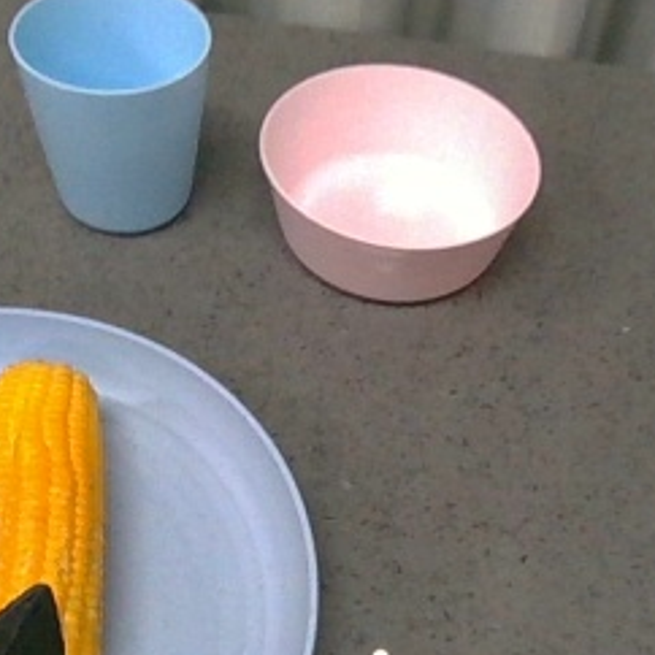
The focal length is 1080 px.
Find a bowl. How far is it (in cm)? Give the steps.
Location: (401, 171)
Edges: (269, 184), (539, 184)
Size in pixels = 539 − 269 = 270 px
Physical size ≈ 11.6 cm
Depth = focal length × physical size / size in pixels = 1080 × 11.6 / 270 = 46.4 cm
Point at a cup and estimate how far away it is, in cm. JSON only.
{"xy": [112, 50], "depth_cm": 45.6}
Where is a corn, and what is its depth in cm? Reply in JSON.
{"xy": [23, 523], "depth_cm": 31.4}
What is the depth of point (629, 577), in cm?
38.2
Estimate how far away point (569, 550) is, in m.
0.387
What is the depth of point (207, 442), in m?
0.379
